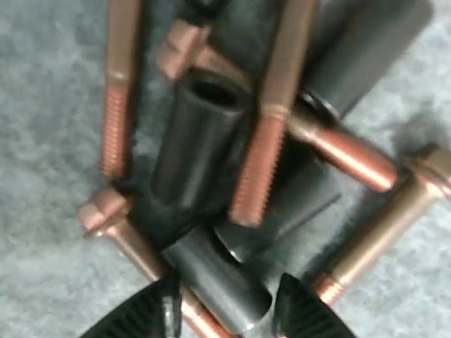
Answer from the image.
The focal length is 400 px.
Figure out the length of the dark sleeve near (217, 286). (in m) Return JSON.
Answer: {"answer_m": 0.033}
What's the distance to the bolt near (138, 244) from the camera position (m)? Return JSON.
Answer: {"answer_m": 0.116}
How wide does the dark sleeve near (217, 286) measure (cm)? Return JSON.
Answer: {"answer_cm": 1.5}
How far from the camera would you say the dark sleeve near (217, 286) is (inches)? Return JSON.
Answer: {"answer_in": 4.4}
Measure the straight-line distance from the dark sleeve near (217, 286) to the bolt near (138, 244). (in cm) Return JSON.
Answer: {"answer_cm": 2.6}
